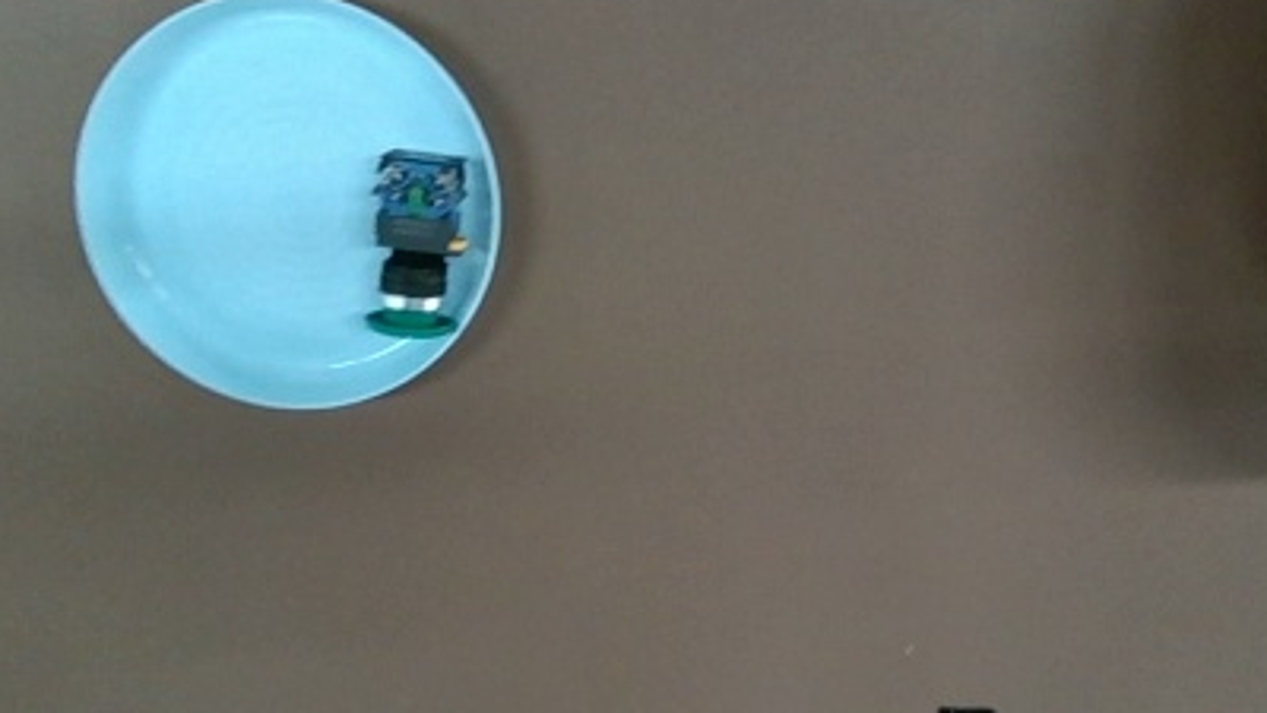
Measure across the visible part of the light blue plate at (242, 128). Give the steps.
True span ≈ 18.5 cm
Edge pixels: (77, 199), (498, 199)
Span in pixels = 498 - 77 = 421 px
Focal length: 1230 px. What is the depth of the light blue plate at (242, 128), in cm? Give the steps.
Distance from the camera = focal length · true span / span in pixels = 1230 · 18.5 / 421 = 54.0 cm
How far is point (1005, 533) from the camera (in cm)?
57.5
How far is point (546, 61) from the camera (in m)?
0.527
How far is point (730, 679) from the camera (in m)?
0.598
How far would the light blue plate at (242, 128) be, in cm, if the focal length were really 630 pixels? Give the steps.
Distance from the camera = focal length · true span / span in pixels = 630 · 18.5 / 421 = 27.7 cm
